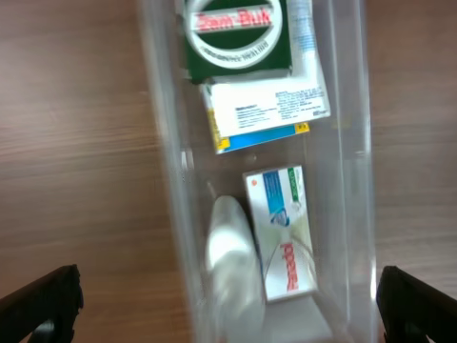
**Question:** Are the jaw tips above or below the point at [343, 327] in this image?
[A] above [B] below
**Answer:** A

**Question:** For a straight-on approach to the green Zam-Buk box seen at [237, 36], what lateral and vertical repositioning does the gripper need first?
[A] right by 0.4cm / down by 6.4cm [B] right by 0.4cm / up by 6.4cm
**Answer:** B

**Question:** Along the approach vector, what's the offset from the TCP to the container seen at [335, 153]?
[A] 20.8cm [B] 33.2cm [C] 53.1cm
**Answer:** A

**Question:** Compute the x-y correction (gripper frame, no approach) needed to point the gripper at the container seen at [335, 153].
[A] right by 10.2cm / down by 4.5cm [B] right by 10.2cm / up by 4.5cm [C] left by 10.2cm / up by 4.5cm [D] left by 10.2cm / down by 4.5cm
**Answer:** A

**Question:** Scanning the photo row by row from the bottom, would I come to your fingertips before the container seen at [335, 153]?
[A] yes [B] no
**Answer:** A

